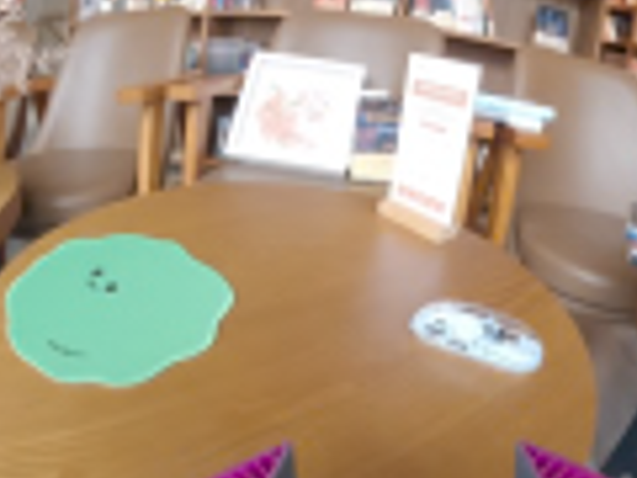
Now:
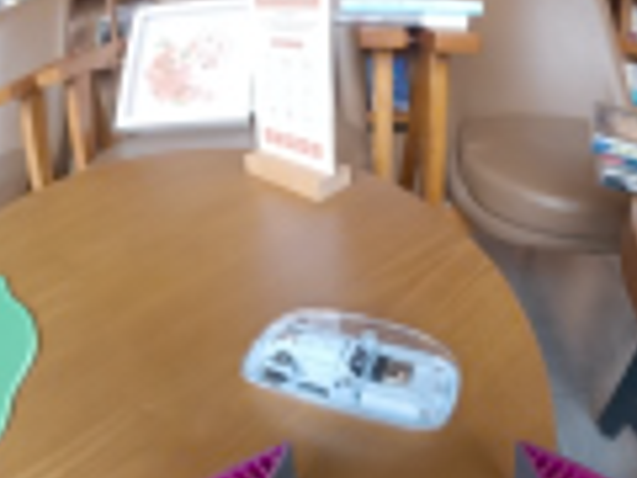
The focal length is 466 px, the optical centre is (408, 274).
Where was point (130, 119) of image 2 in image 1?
[237, 148]
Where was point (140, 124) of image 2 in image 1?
[246, 155]
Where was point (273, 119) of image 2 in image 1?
[409, 179]
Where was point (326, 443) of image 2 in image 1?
[465, 374]
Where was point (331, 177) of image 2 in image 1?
[448, 228]
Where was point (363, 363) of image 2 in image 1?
[488, 333]
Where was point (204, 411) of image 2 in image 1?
[384, 349]
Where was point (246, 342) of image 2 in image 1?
[406, 316]
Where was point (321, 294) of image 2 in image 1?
[449, 298]
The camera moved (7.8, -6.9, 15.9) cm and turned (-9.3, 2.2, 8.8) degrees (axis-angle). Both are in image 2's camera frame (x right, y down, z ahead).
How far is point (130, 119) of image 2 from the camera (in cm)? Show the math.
In image 1: (237, 148)
Lens distortion: too large to triangulate
Depth by eye ≈ 78.9 cm
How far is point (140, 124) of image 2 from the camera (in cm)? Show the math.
In image 1: (246, 155)
Lens distortion: too large to triangulate
Depth by eye ≈ 79.6 cm
